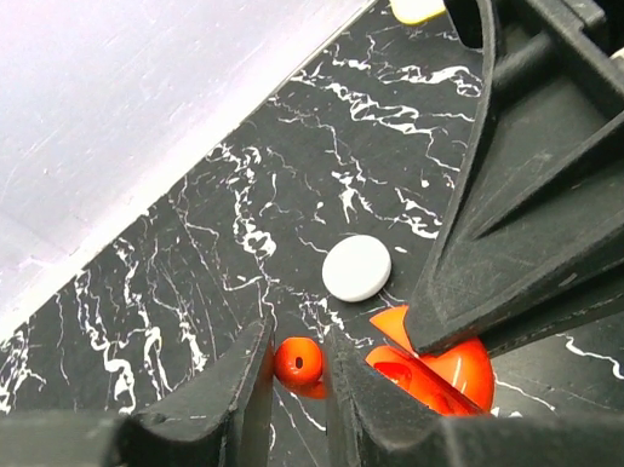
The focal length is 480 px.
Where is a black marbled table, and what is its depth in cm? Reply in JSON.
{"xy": [169, 310], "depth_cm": 43.2}
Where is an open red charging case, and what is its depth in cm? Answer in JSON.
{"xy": [440, 373], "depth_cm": 13.5}
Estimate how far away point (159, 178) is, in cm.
55.4
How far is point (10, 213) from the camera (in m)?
0.511
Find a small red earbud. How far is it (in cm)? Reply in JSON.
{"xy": [299, 363], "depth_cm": 14.3}
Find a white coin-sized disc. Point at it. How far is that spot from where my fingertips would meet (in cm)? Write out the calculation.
Where the fingertips would meet: pixel (297, 337), depth ≈ 14.9 cm
White coin-sized disc: pixel (356, 269), depth ≈ 33.1 cm
Ahead = object depth − fingertip depth = 33.1 − 14.9 = 18.2 cm
Right of the fingertips ≈ 3.9 cm
Down from the fingertips ≈ -2.4 cm
Straight-line distance = √(ahead² + right² + down²) = √(18.2² + 3.9² + (-2.4)²) = 18.8 cm
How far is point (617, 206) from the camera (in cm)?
11.6
